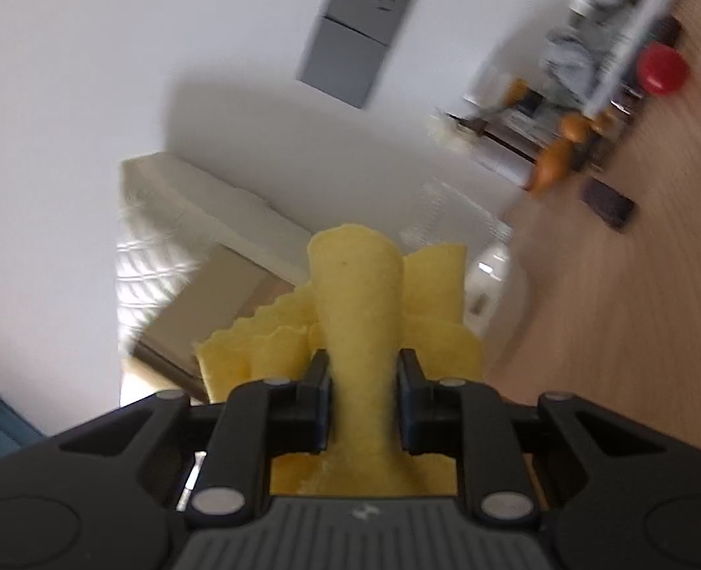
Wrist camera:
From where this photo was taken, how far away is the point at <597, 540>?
4.9 centimeters

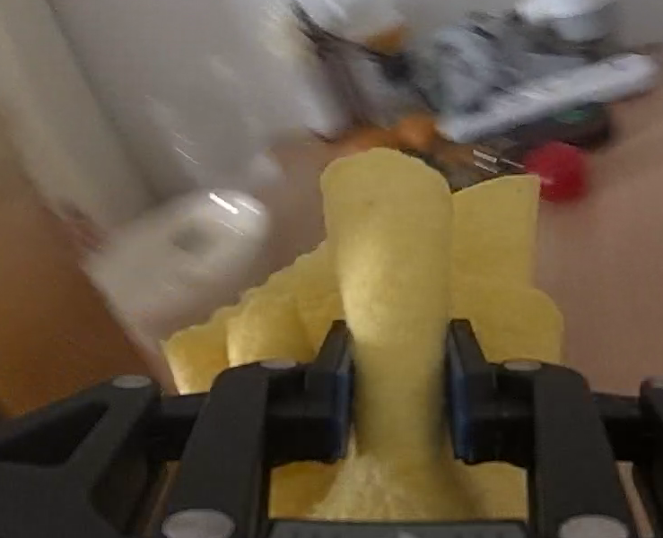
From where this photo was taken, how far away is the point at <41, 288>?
19.0 centimeters

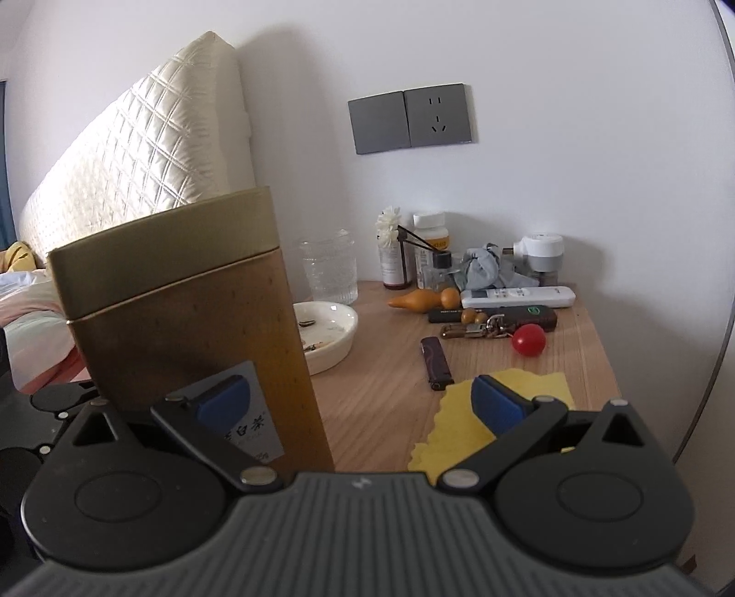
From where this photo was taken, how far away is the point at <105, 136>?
50.1 centimeters

